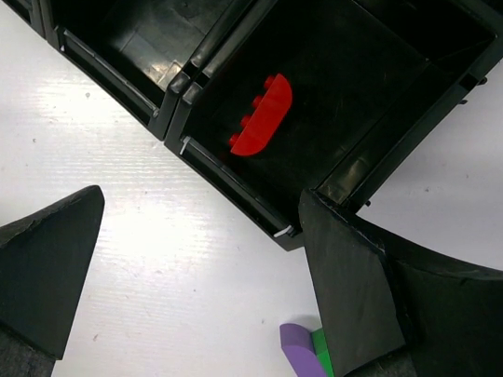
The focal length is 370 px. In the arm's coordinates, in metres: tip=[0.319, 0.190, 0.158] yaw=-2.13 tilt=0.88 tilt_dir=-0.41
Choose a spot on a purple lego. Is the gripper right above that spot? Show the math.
Purple lego: pixel (296, 340)
Where the gripper would land: (233, 178)
Error right in the picture: about 0.044 m
Error up in the picture: about -0.121 m
Picture right, in the arm's axes = (cos(yaw), sin(yaw)) = (cos(-2.13), sin(-2.13)) = (-0.531, -0.848)
Picture up, in the arm's axes = (-sin(yaw), cos(yaw)) = (0.848, -0.531)
Move = error right * picture right + error up * picture up = 0.044 * (-0.531, -0.848) + (-0.121) * (0.848, -0.531) = (-0.126, 0.027) m
New position = tip + move = (0.319, 0.190) + (-0.126, 0.027) = (0.193, 0.217) m
Distance to move = sqrt((-0.126)^2 + 0.027^2) = 0.129 m
Lined up (within 0.02 m)? 0.129 >= 0.02, so no
